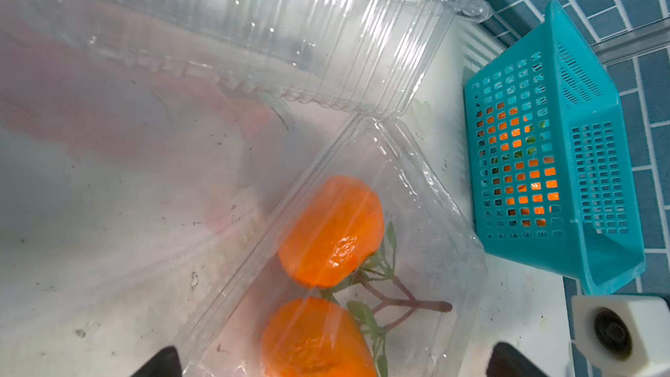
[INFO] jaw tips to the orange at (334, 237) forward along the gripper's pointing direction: 0.095 m
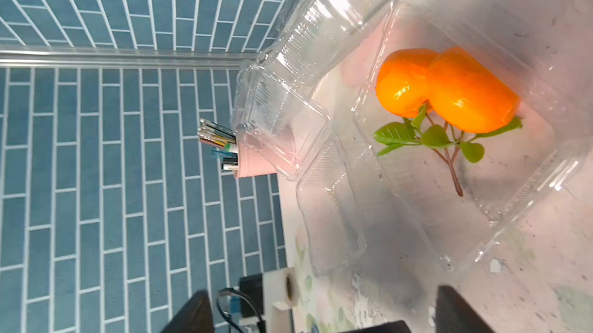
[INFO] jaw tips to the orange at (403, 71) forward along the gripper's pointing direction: 0.176 m
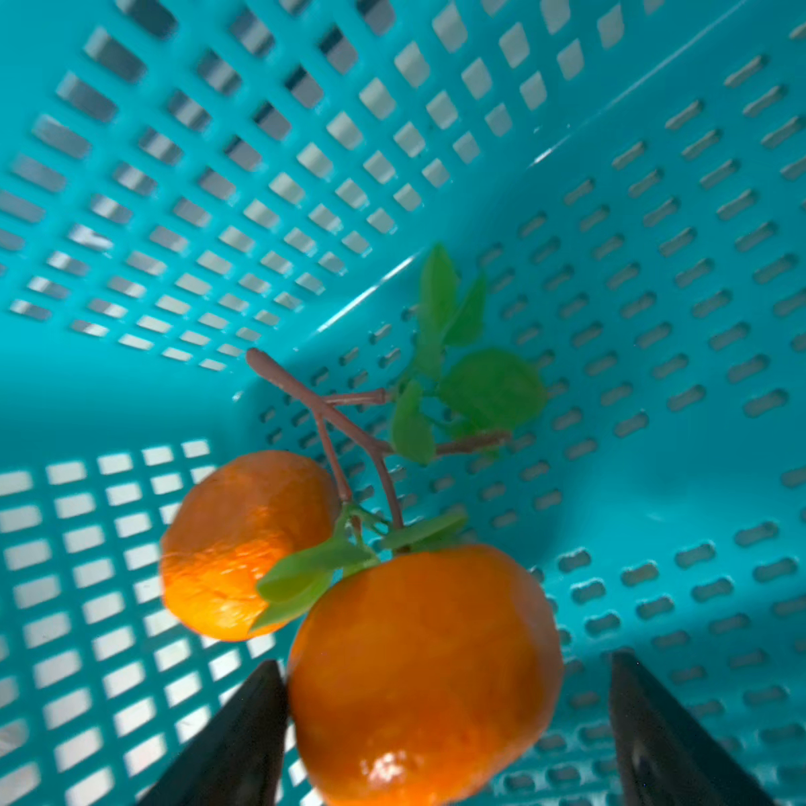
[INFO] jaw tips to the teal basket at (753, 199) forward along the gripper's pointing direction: 0.066 m
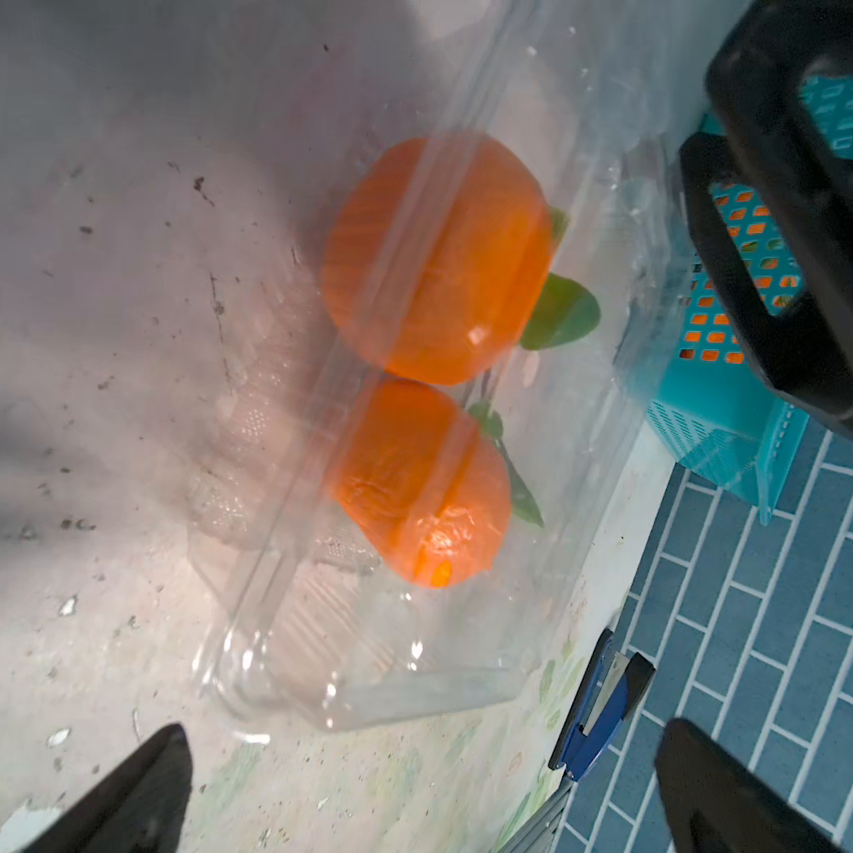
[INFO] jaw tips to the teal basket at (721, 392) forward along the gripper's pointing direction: 0.206 m
